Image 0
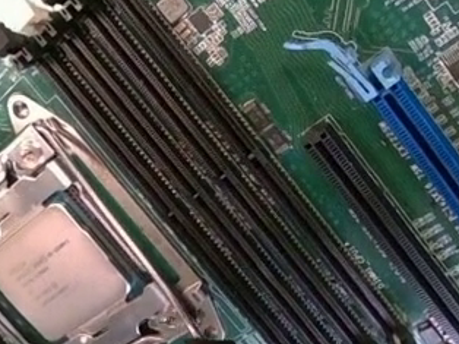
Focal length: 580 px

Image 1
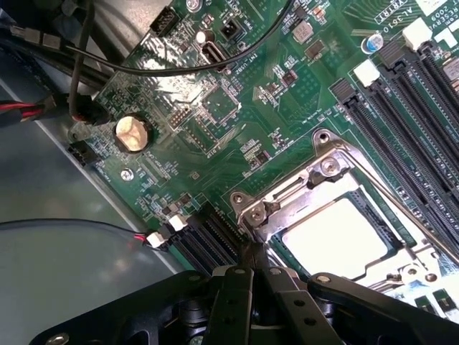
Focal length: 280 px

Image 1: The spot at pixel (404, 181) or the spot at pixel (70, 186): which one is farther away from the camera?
the spot at pixel (70, 186)
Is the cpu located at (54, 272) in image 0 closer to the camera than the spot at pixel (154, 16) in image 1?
no
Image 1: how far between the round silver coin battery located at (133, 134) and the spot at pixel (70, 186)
1.9 inches
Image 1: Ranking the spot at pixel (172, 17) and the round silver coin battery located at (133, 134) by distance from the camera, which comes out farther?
the round silver coin battery located at (133, 134)
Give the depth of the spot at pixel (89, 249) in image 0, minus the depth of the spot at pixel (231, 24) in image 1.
2.2 inches
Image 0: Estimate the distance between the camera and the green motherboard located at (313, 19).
6.1 inches
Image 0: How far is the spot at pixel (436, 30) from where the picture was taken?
6.0 inches
